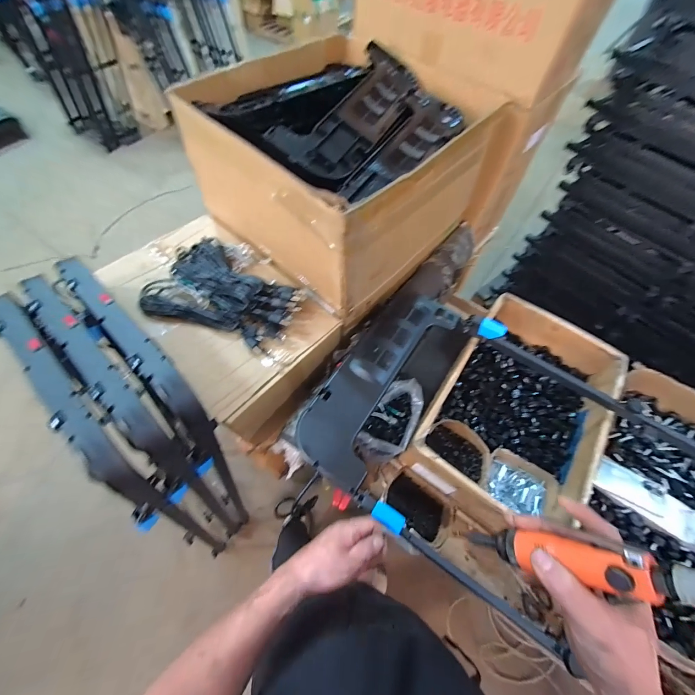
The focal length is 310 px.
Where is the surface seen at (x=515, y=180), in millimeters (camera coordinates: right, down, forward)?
(565, -561, 1035)

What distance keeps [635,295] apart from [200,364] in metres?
1.687

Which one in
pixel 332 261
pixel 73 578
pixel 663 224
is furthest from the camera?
pixel 73 578

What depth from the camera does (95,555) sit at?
130.1cm

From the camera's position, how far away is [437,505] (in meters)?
0.745

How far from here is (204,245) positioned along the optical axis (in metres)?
0.769

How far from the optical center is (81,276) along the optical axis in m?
0.589

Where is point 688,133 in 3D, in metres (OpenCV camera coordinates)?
(1.134, -0.711, 1.025)

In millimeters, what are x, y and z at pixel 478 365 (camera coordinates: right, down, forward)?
(379, 52, 891)

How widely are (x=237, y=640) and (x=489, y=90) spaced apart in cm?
114.6

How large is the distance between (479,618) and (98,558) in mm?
1529

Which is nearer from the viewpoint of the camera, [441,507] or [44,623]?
[441,507]

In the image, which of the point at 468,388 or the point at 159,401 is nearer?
the point at 159,401

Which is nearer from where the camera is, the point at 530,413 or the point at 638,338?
the point at 530,413

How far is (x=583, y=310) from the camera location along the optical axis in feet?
5.012

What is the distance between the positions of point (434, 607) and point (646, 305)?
146.5 centimetres

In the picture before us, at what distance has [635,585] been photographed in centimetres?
26.4

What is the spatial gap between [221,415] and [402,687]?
0.472m

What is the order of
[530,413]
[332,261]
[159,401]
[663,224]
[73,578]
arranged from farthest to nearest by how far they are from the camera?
1. [73,578]
2. [663,224]
3. [530,413]
4. [332,261]
5. [159,401]

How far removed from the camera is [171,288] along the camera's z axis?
2.420 ft

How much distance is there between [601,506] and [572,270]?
3.752 feet

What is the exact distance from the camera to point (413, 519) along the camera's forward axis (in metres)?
0.733

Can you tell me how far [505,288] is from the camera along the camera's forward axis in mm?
1673
